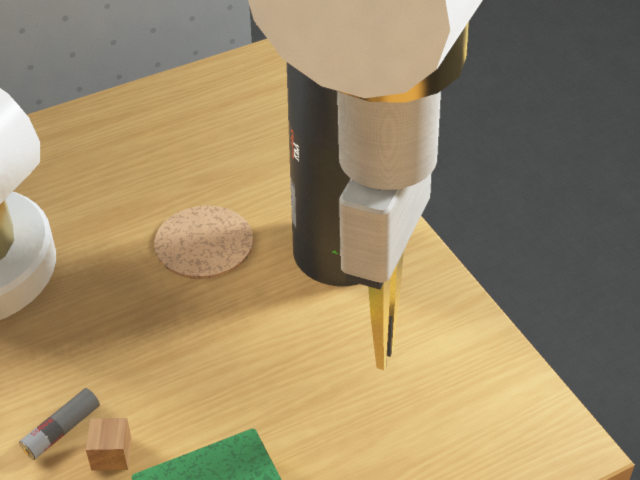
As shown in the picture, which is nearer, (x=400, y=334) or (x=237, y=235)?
(x=400, y=334)

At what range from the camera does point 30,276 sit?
939 millimetres

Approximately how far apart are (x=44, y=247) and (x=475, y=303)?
1.214 ft

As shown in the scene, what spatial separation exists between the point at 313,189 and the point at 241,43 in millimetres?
457

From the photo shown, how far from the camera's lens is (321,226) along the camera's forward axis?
0.92 meters

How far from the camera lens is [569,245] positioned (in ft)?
7.10

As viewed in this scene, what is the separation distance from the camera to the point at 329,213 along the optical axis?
90.7 cm

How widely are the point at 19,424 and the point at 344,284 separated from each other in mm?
291

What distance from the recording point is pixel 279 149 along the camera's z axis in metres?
1.09

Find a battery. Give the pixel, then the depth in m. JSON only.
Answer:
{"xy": [59, 423], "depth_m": 0.850}

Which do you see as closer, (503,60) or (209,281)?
(209,281)

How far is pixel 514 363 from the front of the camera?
909 millimetres

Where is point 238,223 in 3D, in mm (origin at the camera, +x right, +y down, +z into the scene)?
(-74, -15, 1017)

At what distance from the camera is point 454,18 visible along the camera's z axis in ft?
1.71

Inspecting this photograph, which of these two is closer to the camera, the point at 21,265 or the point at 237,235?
the point at 21,265

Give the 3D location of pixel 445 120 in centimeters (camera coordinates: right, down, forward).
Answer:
(27.2, -25.9, 243.0)

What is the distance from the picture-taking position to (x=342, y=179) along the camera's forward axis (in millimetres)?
879

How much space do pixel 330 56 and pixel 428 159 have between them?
4.52 inches
